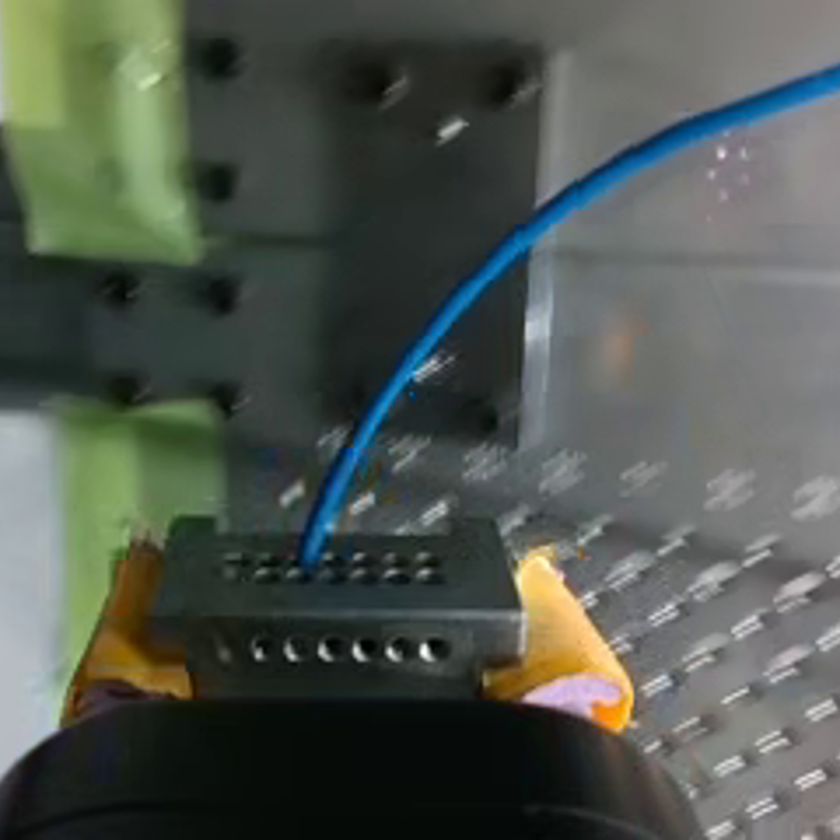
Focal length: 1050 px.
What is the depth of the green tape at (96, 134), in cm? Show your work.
Real size ≈ 5.0 cm
Edge pixels: (4, 137), (186, 128)
Apparent size = √((186 − 4)² + (137 − 128)²) = 182 px
Depth = focal length × real size / apparent size = 1050 × 5.0 / 182 = 28.8 cm
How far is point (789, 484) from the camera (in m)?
0.257
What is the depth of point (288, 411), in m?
0.286
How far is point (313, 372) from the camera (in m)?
0.281
